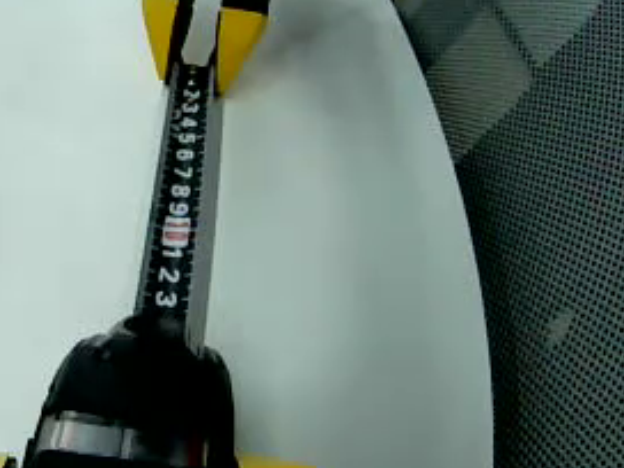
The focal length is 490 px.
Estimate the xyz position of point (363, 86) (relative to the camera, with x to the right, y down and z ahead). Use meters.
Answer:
(0.034, -0.085, 0.278)

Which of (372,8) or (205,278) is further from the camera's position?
(372,8)

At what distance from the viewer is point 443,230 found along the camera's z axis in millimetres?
237

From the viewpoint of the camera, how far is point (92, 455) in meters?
0.079

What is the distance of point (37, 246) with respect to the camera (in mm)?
185

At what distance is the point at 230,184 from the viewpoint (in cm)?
22.3

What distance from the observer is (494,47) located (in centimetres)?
28.9

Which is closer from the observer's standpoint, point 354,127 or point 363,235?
point 363,235

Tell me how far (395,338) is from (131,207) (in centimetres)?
12.9

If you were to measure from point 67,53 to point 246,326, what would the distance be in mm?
194

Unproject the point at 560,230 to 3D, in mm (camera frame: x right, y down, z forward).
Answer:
(133, -1, 232)

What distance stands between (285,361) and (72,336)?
0.279 ft

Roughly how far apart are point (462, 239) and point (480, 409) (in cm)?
8.2

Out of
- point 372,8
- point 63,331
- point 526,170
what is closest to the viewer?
point 63,331

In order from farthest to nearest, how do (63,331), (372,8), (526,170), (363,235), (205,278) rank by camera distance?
(372,8)
(526,170)
(363,235)
(205,278)
(63,331)

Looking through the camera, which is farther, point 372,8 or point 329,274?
point 372,8

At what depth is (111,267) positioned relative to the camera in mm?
189

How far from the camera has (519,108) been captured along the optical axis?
10.53 inches

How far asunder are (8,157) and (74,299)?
0.089m

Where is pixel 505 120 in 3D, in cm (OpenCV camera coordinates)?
(12.2, -6.4, 27.5)

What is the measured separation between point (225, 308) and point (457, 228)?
0.124 m

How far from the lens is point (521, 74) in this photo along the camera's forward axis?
0.269 m

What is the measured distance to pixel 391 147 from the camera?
25.7 cm
